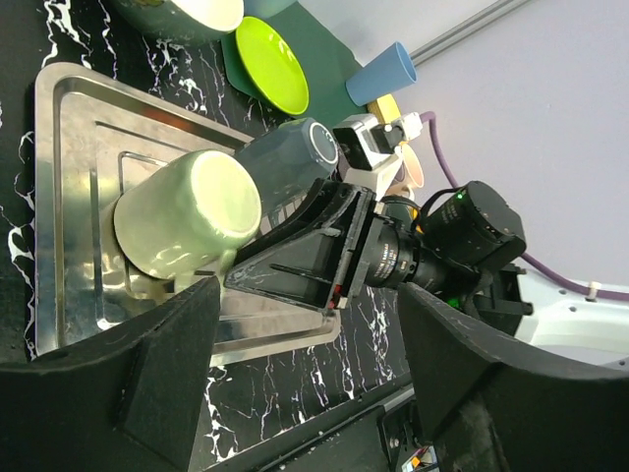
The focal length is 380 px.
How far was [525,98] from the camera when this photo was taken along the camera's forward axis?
80.8 cm

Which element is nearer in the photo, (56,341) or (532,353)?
(532,353)

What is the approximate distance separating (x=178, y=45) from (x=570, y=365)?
48.5 centimetres

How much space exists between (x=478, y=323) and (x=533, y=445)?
0.040m

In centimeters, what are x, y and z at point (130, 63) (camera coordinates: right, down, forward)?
(-18.2, -17.3, 37.2)

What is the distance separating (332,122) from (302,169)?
344 mm

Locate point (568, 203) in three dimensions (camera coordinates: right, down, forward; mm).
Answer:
(499, -72, 748)

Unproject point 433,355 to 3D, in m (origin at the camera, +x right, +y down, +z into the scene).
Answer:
(0.033, 0.033, 0.108)

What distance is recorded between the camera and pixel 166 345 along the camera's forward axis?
9.2cm

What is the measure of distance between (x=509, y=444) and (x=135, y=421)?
0.236 ft

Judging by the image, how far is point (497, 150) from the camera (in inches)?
32.76

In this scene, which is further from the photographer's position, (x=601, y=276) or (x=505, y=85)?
(x=505, y=85)

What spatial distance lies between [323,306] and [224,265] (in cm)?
8.2

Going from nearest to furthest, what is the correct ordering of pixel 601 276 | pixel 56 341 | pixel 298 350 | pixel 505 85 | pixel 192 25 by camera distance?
pixel 56 341, pixel 192 25, pixel 298 350, pixel 601 276, pixel 505 85

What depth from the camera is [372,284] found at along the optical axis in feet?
1.069

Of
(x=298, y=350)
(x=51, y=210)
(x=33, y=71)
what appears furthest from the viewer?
(x=298, y=350)

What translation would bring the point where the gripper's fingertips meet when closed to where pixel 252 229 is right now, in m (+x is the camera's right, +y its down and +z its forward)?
(-0.049, -0.027, 0.155)

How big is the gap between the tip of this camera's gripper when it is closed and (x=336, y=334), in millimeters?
361

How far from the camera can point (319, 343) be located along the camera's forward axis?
18.23 inches

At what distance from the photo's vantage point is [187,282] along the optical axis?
13.08 inches

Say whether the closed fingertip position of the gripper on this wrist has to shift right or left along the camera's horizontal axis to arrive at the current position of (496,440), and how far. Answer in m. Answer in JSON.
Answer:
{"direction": "right", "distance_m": 0.036}

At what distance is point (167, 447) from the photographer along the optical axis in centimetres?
9.4

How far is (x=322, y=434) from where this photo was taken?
43.5 centimetres

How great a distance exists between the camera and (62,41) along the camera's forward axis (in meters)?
0.321

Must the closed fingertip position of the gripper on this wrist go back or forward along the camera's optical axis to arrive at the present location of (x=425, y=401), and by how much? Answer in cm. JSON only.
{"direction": "back", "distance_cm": 3.4}

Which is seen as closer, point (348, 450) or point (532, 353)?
point (532, 353)

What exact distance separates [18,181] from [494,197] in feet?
1.162
